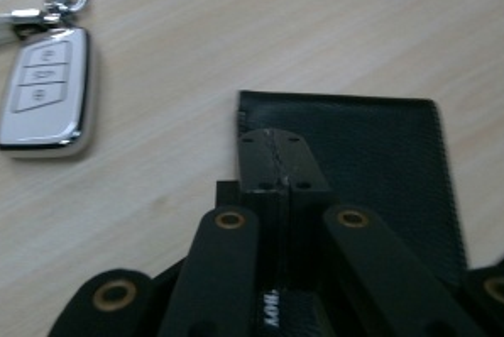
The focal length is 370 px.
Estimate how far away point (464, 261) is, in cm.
15.2
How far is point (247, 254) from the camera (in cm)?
6.2
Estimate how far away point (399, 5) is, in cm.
20.9
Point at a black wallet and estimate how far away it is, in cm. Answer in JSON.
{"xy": [374, 138], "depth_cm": 16.9}
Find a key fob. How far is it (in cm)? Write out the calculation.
Location: (44, 121)
Edges: (5, 92), (92, 92)
Size in pixels = 92 - 5 = 87 px
Actual size: about 4.0 cm
Depth = focal length * actual size / size in pixels = 370 * 4.0 / 87 = 17.0 cm
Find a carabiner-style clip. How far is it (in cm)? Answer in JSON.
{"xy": [68, 0], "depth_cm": 20.2}
